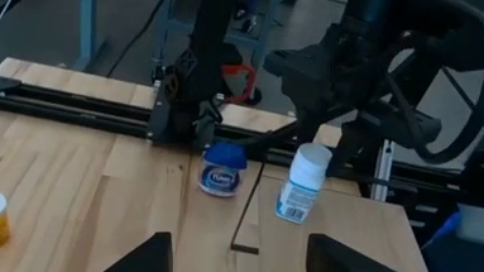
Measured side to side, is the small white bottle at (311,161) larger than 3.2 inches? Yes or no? no
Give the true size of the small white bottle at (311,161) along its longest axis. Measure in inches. 3.6 inches
